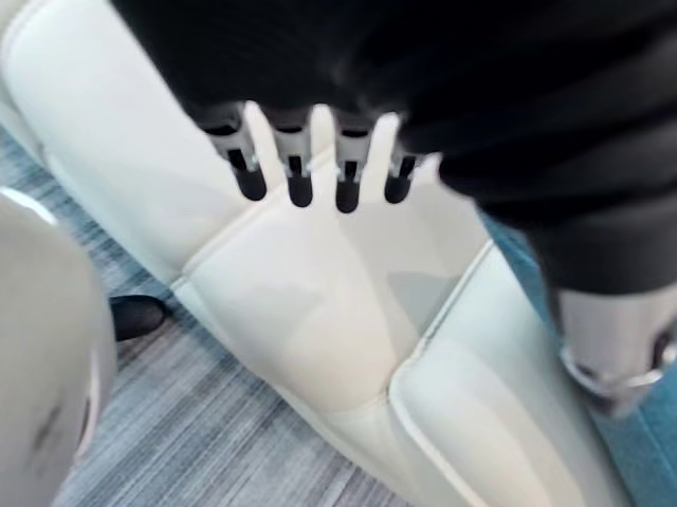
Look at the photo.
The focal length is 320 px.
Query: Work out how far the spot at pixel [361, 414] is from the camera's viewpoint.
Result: Around 273 millimeters
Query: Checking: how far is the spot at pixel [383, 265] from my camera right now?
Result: Around 277 millimeters
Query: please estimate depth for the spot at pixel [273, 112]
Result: Around 72 millimeters
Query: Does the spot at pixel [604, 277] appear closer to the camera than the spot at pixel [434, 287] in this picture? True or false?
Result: True
